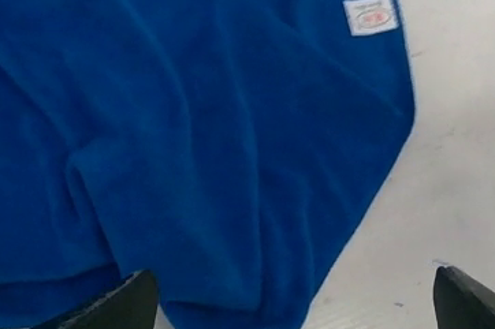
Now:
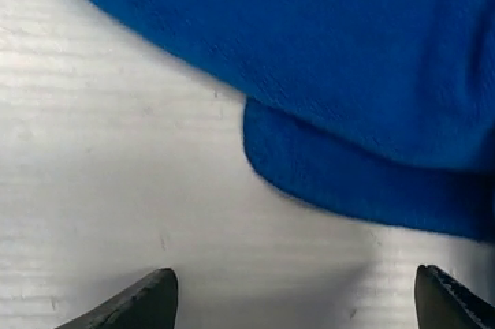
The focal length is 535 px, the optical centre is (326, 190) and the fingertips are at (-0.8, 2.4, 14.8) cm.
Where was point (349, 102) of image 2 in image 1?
[8, 261]
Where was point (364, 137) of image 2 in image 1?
[29, 275]
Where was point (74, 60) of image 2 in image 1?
out of view
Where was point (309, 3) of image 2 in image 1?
out of view
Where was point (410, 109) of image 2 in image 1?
[49, 247]
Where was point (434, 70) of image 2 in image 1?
[51, 219]
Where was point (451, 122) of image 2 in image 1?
[73, 242]
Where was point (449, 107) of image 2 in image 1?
[68, 235]
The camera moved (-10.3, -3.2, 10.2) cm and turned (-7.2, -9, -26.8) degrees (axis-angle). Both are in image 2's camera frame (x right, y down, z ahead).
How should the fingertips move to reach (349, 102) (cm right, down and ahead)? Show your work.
In image 1: (8, 261)
Lens distortion: small
Without the rotation = (8, 261) rotated by (7.2, 9, 26.8) degrees = (125, 71)
Disparity in x = 125 - 349 = -224 px
Pixels from centre = 125 - 326 = -201 px
Depth = (focal length * move right - pixels from centre * move ahead) / disparity = (535 * (-10.3) - (-201) * 10.2) / (-224) = (-5510.5 - (-2050.2)) / (-224) = -3460.3 / (-224) = 15.4 cm
Right of the camera = (x - centre x) * depth / focal length = (349 - 326) * 15.4 / 535 = 0.7 cm
Down from the camera = (y - centre y) * depth / focal length = (102 - 190) * 15.4 / 535 = -2.5 cm
Offset = (right, down, depth) - fingertips = (0.7, -2.5, 15.4) - (-0.8, 2.4, 14.8) = (1.5, -4.9, 0.6) cm
Between the fingers? no
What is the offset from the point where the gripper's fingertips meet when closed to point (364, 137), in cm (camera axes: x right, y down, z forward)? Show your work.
In image 1: (29, 275)
Lens distortion: small
Without the rotation = (29, 275) rotated by (7.2, 9, 26.8) degrees = (137, 91)
Disparity in x = 137 - 364 = -227 px
Pixels from centre = 137 - 326 = -189 px
Depth = (focal length * move right - pixels from centre * move ahead) / disparity = (535 * (-10.3) - (-189) * 10.2) / (-227) = (-5510.5 - (-1927.8)) / (-227) = -3582.7 / (-227) = 15.8 cm
Right of the camera = (x - centre x) * depth / focal length = (364 - 326) * 15.8 / 535 = 1.1 cm
Down from the camera = (y - centre y) * depth / focal length = (137 - 190) * 15.8 / 535 = -1.6 cm
Offset = (right, down, depth) - fingertips = (1.1, -1.6, 15.8) - (-0.8, 2.4, 14.8) = (1.9, -4.0, 1.0) cm
Between the fingers? no
